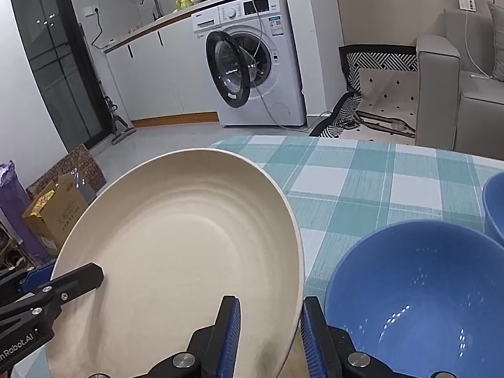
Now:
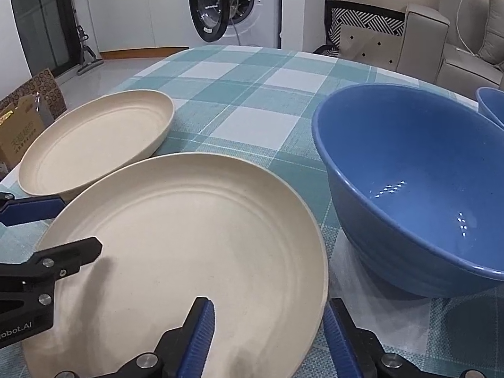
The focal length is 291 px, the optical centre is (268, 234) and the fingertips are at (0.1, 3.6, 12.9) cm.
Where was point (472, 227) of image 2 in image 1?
[469, 345]
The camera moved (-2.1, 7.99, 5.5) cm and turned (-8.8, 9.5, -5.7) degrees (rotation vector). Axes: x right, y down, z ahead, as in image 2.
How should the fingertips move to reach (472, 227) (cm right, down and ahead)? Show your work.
Match in image 1: (469, 345)
Lens distortion: too large to triangulate
Depth ≈ 17.3 cm
Right of the camera ≈ 14.8 cm
Down from the camera ≈ -0.5 cm
Offset = (right, down, depth) - fingertips = (14.8, -0.5, 17.3) - (0.1, 3.6, 12.9) = (14.7, -4.1, 4.4) cm
Would the fingertips close on that exact spot? no
